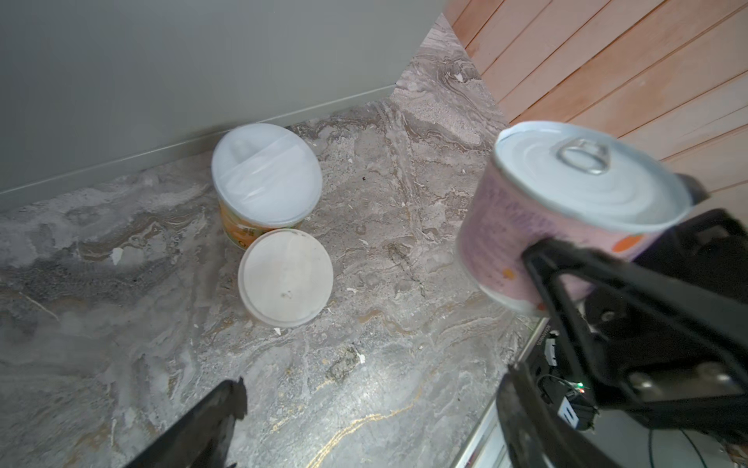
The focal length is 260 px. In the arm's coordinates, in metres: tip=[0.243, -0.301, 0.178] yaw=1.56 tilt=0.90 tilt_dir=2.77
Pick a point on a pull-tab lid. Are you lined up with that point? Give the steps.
Pull-tab lid: at (567, 211)
Where the gripper would land if lowered vertically: (287, 366)
Offset right in the picture ≈ 0.060 m
Offset up in the picture ≈ 0.058 m
Picture right, in the arm's axes = (cos(yaw), sin(yaw)) = (cos(1.56), sin(1.56)) = (0.011, 1.000)
Picture up, in the arm's axes = (-sin(yaw), cos(yaw)) = (-1.000, 0.011)
Move = offset right × picture right + offset up × picture up = 0.060 × (0.011, 1.000) + 0.058 × (-1.000, 0.011) = (-0.057, 0.061) m
New position = tip + move = (0.243, -0.301) + (-0.057, 0.061) = (0.186, -0.240) m
Length of the move = √((-0.057)² + 0.061²) = 0.083 m
Lined up (within 0.02 m)? 0.083 ≥ 0.02, so no
